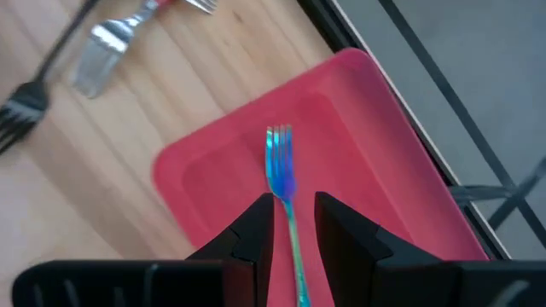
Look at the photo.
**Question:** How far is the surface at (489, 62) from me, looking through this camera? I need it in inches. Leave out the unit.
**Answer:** 58.7

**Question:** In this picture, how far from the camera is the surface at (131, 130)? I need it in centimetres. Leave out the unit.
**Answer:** 23.1

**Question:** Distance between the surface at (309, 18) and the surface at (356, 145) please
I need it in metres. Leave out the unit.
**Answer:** 0.140

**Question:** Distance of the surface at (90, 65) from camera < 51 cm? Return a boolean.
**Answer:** true

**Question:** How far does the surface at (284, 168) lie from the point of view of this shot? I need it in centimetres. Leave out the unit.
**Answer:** 25.2

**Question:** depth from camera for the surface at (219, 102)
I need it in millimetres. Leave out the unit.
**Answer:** 252

